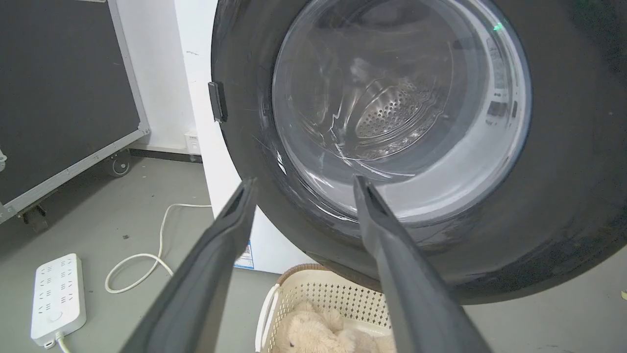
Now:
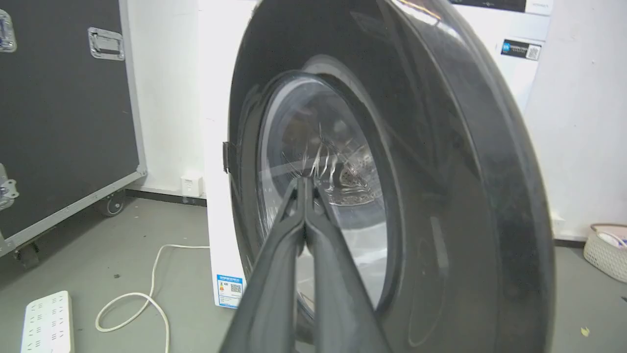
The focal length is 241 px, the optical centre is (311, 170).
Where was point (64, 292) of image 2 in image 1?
[73, 255]
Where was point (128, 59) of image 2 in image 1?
[110, 2]
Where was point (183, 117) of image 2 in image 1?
[179, 67]
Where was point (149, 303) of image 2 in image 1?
[158, 263]
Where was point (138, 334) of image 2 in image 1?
[148, 295]
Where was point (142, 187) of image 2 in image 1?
[147, 146]
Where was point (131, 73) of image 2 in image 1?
[116, 17]
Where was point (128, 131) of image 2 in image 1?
[122, 85]
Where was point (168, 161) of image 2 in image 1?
[170, 117]
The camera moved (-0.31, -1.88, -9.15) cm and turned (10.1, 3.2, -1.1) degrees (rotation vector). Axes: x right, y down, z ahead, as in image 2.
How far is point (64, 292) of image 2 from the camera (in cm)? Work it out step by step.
Match in image 1: (73, 255)
Lens distortion: too large to triangulate
Depth by eye: about 65.4 cm
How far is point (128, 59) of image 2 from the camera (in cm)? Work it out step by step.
Match in image 1: (110, 2)
Lens distortion: too large to triangulate
Depth by eye: about 99.1 cm
